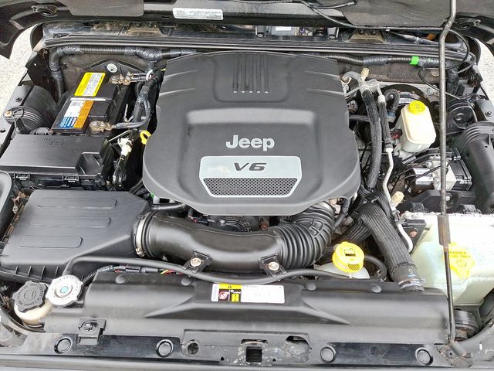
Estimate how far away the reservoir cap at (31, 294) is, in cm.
72.6
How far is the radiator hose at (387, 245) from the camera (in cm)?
84.7
